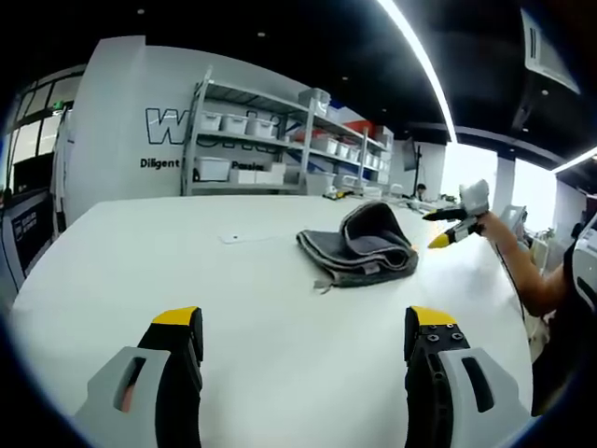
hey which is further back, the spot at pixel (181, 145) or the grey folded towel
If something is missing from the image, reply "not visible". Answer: The spot at pixel (181, 145).
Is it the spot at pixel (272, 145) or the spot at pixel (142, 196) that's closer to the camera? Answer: The spot at pixel (142, 196).
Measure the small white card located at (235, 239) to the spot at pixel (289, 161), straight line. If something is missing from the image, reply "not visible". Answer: 119.2 inches.
